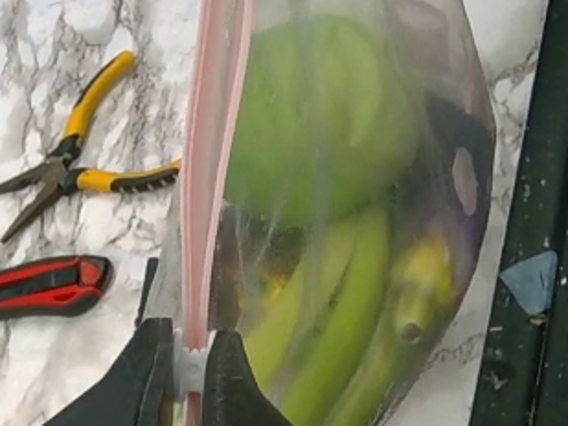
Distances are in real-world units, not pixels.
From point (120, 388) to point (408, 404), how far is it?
1.064 feet

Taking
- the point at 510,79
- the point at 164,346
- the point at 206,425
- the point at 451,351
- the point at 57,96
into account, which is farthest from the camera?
the point at 57,96

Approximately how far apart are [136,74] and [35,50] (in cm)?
9.5

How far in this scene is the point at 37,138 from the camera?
52.4 cm

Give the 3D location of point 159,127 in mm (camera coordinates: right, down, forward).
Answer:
(-89, -60, 507)

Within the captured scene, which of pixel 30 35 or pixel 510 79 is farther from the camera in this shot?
pixel 30 35

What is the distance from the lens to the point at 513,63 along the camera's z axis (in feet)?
1.571

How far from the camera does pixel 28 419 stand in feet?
1.432

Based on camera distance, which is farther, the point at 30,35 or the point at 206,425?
the point at 30,35

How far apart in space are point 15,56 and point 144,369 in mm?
509

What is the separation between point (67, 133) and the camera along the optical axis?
1.656ft

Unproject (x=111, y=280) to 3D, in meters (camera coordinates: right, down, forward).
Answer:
(-0.114, 0.044, 0.465)

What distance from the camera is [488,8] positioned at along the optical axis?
49.9cm

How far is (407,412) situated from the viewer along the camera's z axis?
0.402 metres

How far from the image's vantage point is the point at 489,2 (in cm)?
50.0

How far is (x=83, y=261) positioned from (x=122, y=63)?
15.4cm

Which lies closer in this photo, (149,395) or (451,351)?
(149,395)

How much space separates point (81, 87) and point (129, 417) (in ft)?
1.569

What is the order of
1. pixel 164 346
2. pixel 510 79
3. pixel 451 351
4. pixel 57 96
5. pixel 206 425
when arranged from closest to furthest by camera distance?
1. pixel 206 425
2. pixel 164 346
3. pixel 451 351
4. pixel 510 79
5. pixel 57 96

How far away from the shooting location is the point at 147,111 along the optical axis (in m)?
0.514

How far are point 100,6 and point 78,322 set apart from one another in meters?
0.256

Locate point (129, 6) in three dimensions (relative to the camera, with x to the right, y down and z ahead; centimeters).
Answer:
(-12.0, -15.9, 55.7)

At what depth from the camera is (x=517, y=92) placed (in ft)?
1.542
